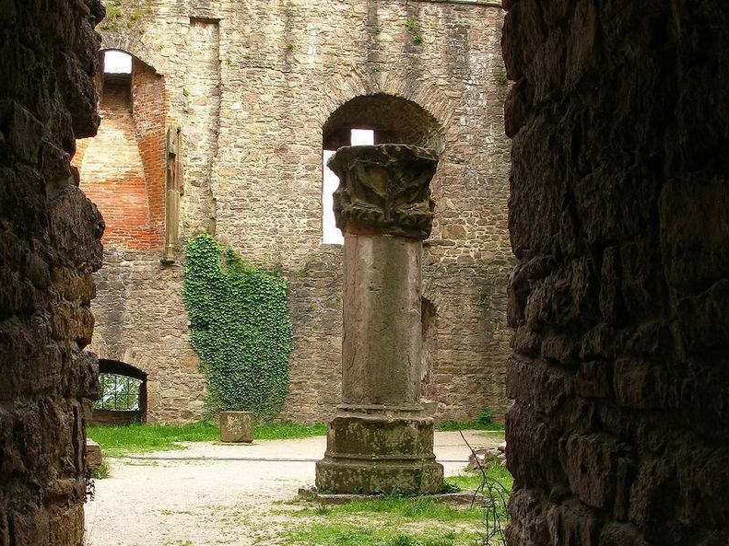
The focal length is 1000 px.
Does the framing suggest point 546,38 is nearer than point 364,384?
Yes

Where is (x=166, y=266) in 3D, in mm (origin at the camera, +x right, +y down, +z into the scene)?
(-3831, -125, 19150)

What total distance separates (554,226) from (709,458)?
126cm

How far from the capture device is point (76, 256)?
4.36 metres

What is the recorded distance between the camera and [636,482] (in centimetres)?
288

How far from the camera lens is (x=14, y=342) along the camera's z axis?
3.51 metres

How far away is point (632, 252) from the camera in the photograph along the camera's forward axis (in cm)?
299

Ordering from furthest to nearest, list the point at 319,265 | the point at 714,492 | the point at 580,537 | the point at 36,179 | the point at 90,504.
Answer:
the point at 319,265
the point at 90,504
the point at 36,179
the point at 580,537
the point at 714,492

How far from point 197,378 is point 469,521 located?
11596 millimetres

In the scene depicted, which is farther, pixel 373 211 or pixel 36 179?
pixel 373 211

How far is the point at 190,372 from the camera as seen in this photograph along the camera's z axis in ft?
62.5

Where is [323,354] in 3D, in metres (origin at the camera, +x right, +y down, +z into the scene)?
(-0.80, 1.62, 19.69)

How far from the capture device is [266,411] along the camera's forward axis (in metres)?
19.3

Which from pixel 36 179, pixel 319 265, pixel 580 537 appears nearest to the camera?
pixel 580 537

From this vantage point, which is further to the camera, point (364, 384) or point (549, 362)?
point (364, 384)

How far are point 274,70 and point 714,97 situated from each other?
18.1 meters

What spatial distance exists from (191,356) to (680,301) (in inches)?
669

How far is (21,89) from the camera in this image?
3629 mm

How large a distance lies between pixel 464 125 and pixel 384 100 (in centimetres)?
173

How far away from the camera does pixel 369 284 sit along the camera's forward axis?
978 centimetres

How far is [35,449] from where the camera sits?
12.1 ft

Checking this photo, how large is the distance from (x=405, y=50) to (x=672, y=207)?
18450 millimetres

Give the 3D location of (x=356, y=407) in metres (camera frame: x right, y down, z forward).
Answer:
(-0.08, 1.31, 9.75)
